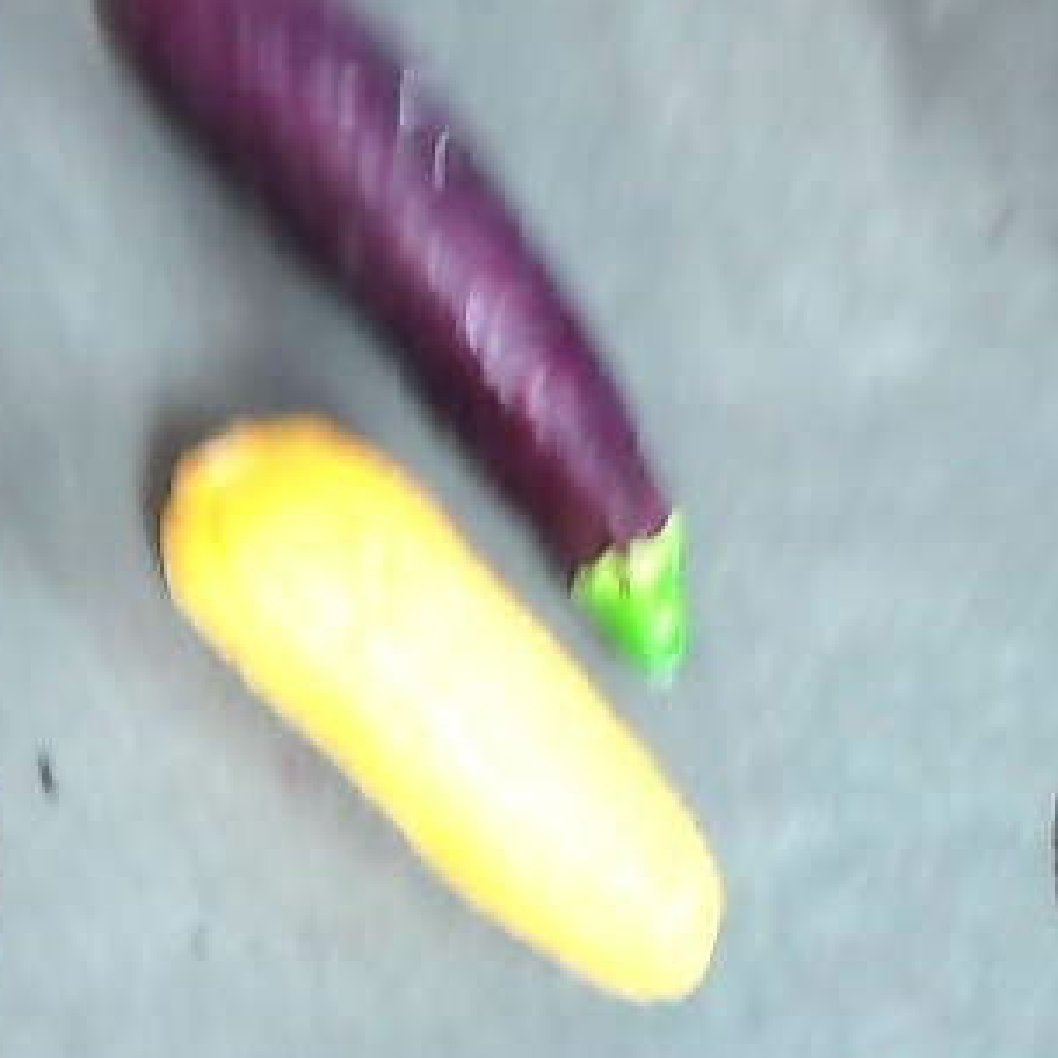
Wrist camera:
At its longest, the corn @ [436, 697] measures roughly 132 millimeters.
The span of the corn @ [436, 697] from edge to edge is 42 millimeters.
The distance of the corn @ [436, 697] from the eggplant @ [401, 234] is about 84 millimeters.
